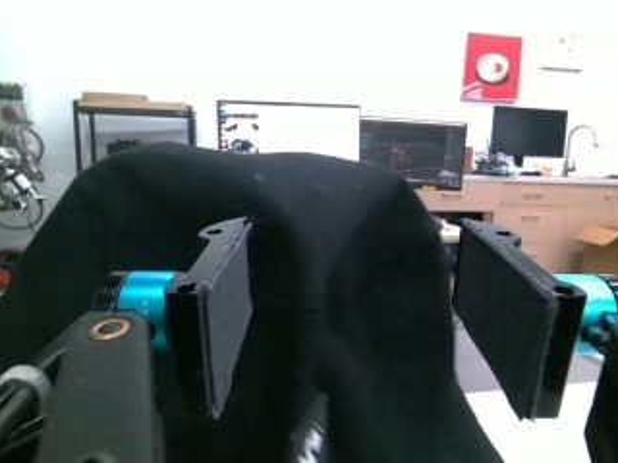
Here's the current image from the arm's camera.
In the comparison between point (x=140, y=226) and point (x=180, y=128), the closer to the camera is point (x=140, y=226).
The front-to-back separation from point (x=364, y=286) back to point (x=491, y=174) is 8.9 feet.
Point (x=503, y=24) has a depth from the camera of 10.0 feet.
Point (x=450, y=45) is at a depth of 9.9 feet.
Point (x=294, y=85) is at a depth of 9.7 feet.
